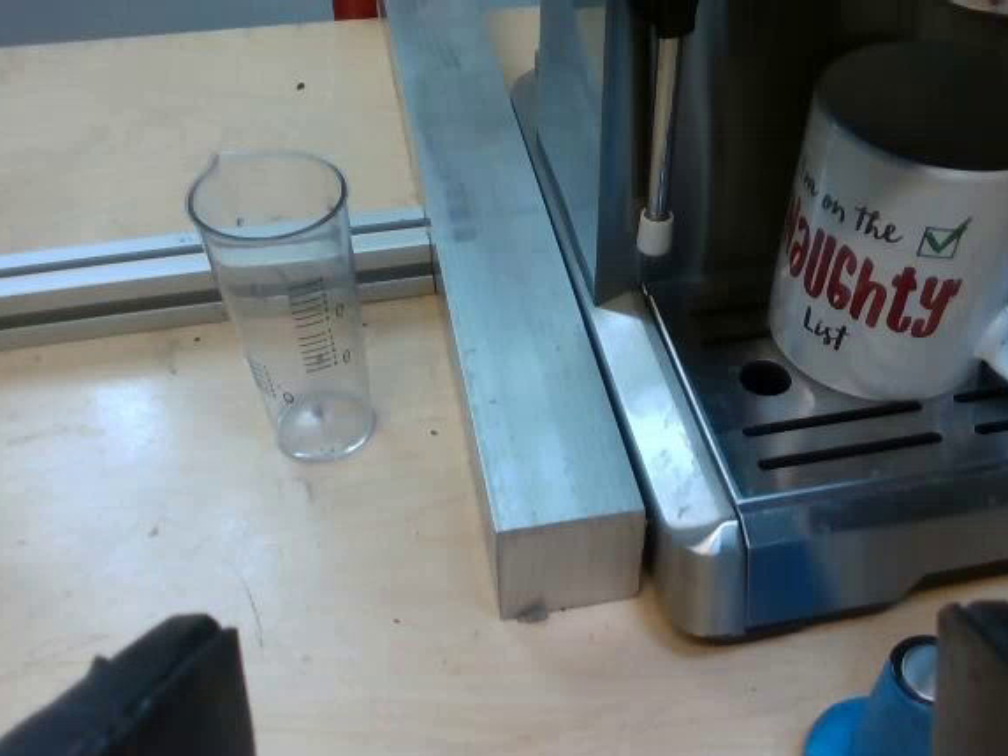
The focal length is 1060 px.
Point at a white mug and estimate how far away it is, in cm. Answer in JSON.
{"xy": [924, 197], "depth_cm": 31.5}
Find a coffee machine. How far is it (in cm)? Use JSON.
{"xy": [803, 501], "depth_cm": 34.5}
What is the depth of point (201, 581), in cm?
38.7
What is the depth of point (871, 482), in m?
0.351
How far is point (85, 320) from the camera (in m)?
0.464
